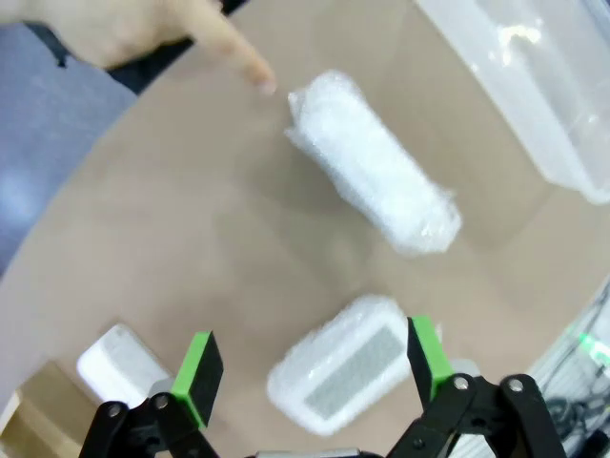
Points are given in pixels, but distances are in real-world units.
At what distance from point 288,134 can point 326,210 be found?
87 mm

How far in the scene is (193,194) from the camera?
1.124 feet

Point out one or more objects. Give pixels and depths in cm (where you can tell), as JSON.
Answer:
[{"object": "grey label", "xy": [355, 373], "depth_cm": 31.4}, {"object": "bare white clock", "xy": [119, 361], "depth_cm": 30.5}, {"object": "clear plastic tub", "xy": [534, 86]}]

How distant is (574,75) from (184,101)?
50.2 cm

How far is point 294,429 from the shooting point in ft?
1.28

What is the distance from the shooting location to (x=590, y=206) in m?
0.37

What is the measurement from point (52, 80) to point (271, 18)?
1.44 meters

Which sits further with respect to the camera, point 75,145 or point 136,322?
point 75,145

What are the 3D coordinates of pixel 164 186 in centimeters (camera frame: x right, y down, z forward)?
(-15.0, -5.0, 34.0)

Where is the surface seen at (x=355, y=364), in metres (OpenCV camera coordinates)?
(0.046, 0.125, 0.313)

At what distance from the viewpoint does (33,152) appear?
116.0 centimetres

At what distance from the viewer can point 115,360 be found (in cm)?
30.0

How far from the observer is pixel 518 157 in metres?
0.35

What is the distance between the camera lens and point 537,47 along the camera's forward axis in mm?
331

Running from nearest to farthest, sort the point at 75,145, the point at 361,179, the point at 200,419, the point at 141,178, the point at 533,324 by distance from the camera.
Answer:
the point at 200,419, the point at 361,179, the point at 141,178, the point at 533,324, the point at 75,145

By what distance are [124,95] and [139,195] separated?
1.11 meters

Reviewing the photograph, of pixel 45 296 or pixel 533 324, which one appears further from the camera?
pixel 533 324

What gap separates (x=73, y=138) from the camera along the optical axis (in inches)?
45.89
